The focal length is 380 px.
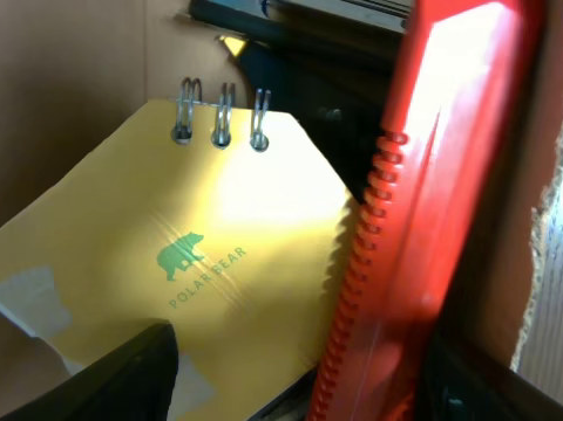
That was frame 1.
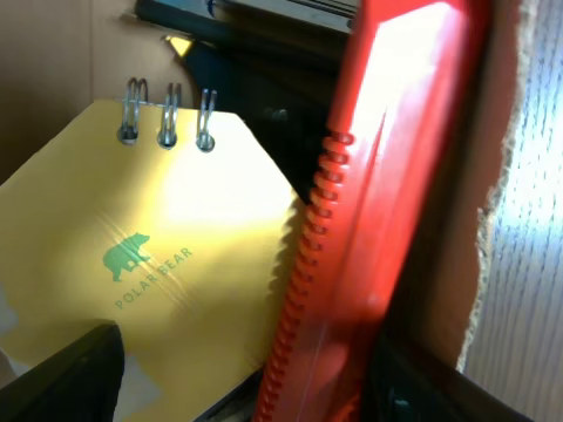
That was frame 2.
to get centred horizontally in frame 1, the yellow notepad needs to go right.
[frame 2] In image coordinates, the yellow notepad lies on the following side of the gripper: left.
